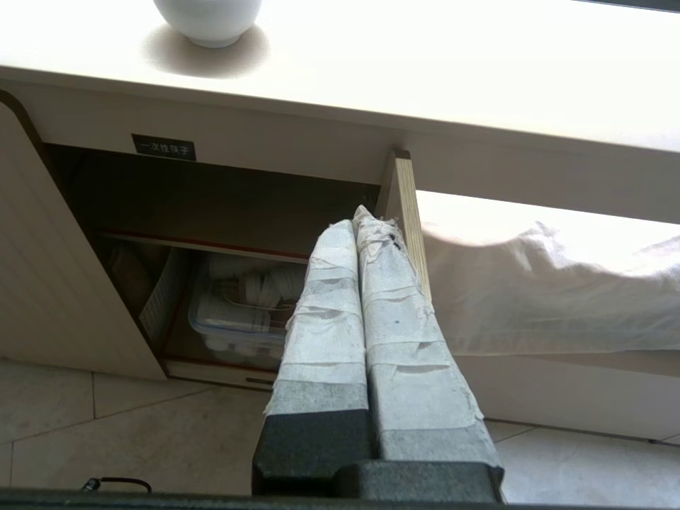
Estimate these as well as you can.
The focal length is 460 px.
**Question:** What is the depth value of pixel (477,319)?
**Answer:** Depth: 827 mm.

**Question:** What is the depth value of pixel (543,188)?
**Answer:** Depth: 483 mm.

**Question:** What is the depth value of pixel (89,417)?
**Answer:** Depth: 1126 mm.

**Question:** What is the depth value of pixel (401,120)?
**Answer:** Depth: 417 mm.

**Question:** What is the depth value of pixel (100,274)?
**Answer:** Depth: 704 mm.

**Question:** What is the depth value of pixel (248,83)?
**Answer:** Depth: 413 mm.

